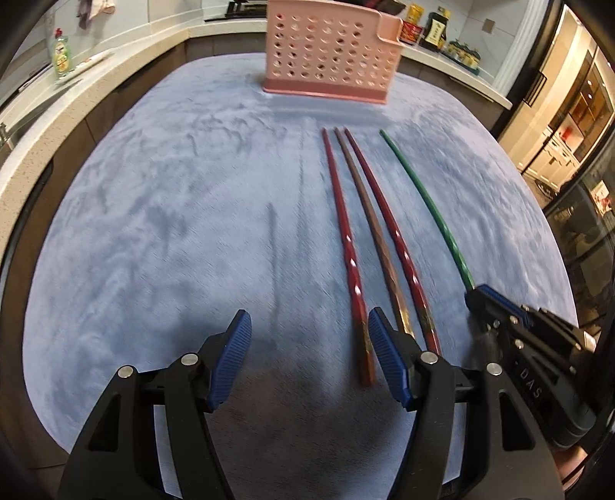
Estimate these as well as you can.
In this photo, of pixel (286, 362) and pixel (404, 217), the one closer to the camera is pixel (286, 362).
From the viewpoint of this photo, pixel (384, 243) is 17 cm away.
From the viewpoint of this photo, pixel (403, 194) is 20 cm away.
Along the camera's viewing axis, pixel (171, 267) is 14 cm out.
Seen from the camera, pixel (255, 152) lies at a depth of 20 cm.
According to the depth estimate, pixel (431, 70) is 58 cm from the camera.
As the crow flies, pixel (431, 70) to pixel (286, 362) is 96 cm.
